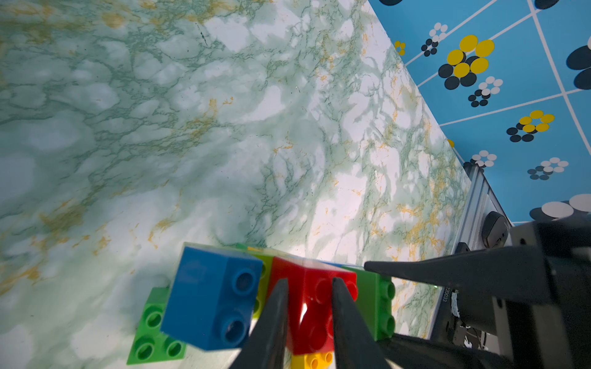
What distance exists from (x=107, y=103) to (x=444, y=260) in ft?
0.853

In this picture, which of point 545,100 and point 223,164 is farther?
point 545,100

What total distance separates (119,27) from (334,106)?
9.46 inches

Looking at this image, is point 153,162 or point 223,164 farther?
point 223,164

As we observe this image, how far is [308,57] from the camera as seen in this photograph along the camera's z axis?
29.1 centimetres

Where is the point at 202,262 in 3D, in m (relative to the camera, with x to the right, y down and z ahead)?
(-0.045, 0.036, 0.090)

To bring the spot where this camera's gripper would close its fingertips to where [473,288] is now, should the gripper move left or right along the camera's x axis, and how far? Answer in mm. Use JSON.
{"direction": "right", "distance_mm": 77}

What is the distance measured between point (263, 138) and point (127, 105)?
0.121 meters

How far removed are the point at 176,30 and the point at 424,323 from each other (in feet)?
1.589

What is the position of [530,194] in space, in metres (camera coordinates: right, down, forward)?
(0.535, 0.049, 0.490)

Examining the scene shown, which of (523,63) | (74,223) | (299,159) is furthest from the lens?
(523,63)

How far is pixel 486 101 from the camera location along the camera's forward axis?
429mm

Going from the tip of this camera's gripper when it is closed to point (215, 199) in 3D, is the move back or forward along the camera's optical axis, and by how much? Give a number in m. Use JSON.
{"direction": "forward", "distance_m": 0.104}

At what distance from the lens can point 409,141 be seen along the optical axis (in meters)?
0.381

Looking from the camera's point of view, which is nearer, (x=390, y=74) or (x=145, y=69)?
(x=145, y=69)

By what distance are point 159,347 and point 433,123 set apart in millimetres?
520

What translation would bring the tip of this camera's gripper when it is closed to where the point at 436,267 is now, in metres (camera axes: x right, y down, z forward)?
(0.067, -0.005, 0.010)

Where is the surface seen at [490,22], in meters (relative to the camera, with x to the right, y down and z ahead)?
(0.325, -0.248, 0.360)

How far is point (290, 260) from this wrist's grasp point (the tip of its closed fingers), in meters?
0.016

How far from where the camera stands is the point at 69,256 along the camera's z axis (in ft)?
0.476

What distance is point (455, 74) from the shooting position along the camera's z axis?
0.431 m

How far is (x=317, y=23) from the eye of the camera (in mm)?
311

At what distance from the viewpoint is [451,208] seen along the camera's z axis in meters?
0.416

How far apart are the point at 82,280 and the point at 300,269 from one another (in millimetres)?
165

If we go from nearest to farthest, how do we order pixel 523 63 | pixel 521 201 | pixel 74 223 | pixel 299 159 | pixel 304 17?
pixel 74 223, pixel 299 159, pixel 304 17, pixel 523 63, pixel 521 201

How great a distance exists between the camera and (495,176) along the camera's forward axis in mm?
509

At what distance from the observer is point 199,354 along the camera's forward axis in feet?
0.565
